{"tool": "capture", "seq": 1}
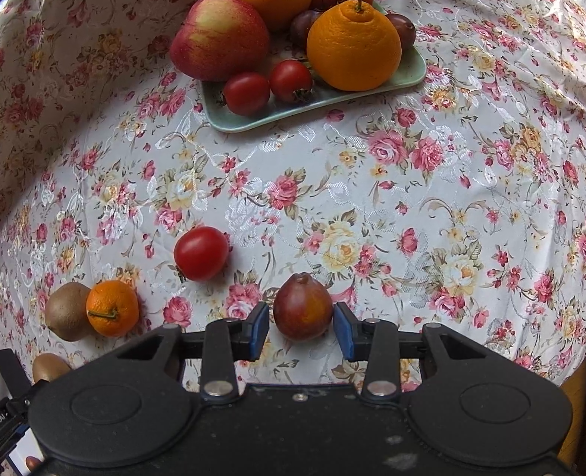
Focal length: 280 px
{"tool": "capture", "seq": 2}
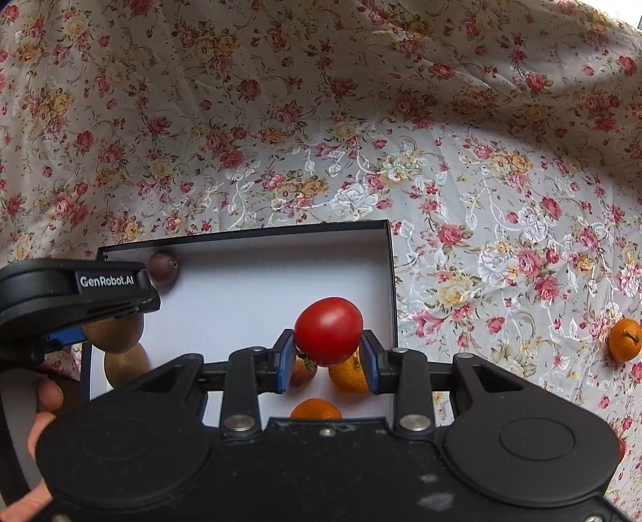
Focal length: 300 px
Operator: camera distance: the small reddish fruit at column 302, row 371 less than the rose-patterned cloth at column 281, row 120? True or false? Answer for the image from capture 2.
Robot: True
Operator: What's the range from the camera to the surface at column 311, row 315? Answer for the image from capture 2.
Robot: 0.131 m
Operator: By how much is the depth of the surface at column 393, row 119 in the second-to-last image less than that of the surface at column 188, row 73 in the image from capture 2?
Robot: 0.072 m
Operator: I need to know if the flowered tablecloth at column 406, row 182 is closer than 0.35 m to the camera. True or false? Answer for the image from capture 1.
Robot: True
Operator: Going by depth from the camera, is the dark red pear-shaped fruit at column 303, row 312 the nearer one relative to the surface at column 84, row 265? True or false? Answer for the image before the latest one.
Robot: True
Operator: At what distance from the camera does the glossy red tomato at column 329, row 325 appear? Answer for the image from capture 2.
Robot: 0.126 m
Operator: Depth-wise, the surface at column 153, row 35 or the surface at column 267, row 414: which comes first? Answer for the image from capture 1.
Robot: The surface at column 267, row 414
